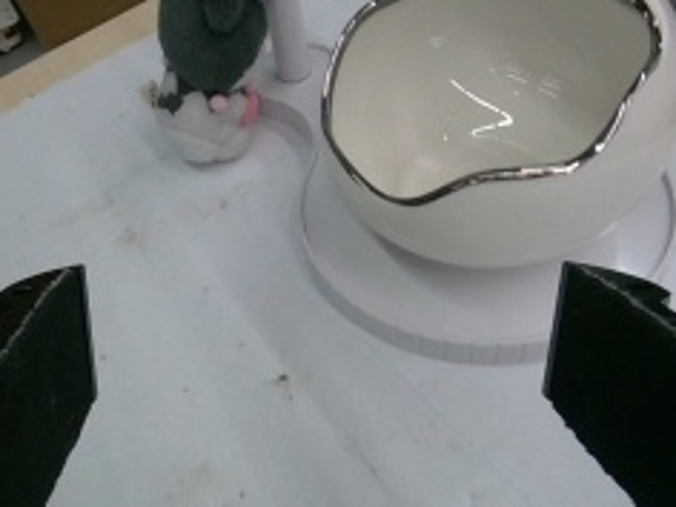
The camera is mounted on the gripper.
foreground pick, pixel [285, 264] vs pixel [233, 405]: Pixel [233, 405].
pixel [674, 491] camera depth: 8.1 cm.
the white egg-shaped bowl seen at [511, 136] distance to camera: 29.9 cm.
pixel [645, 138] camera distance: 21.6 cm.
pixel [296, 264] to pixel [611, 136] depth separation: 9.9 cm.
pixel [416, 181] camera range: 30.7 cm.
